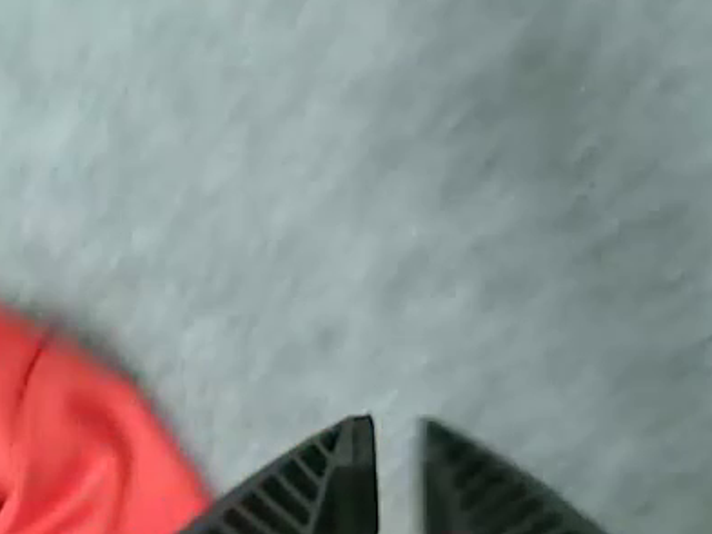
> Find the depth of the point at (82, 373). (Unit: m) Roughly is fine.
~0.29 m.
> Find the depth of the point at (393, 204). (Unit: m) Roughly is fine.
~0.28 m.
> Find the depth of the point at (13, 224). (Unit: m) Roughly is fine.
~0.30 m.
